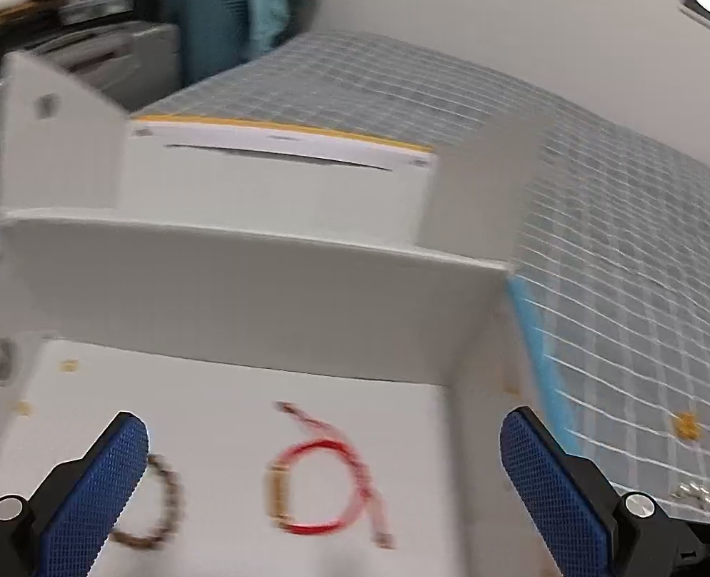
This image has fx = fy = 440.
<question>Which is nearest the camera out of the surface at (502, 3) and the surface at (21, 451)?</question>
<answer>the surface at (21, 451)</answer>
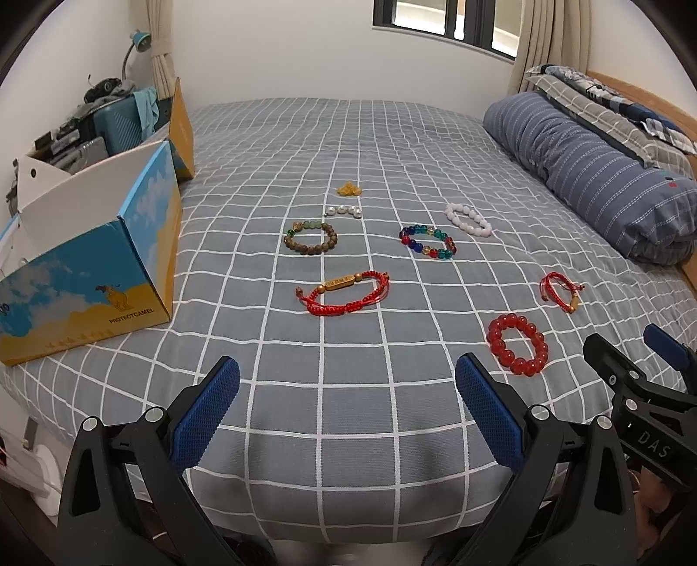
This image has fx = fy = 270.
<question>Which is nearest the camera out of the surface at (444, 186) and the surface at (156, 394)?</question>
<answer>the surface at (156, 394)</answer>
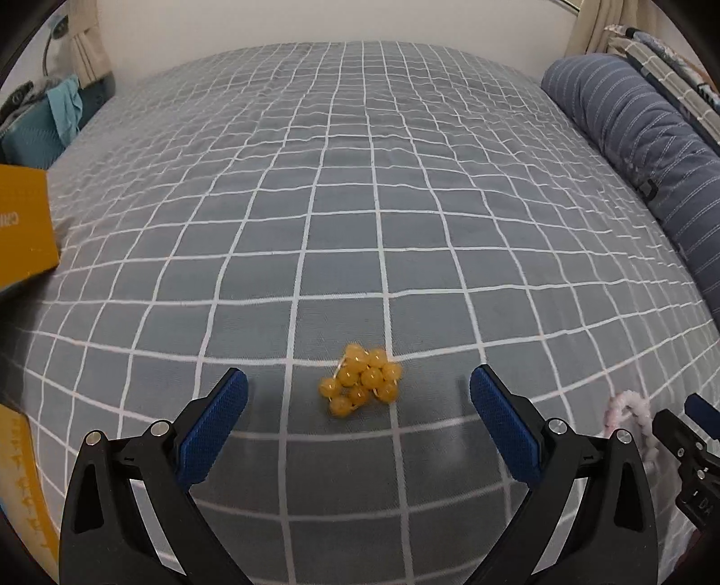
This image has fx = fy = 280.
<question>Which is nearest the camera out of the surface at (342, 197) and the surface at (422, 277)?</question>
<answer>the surface at (422, 277)</answer>
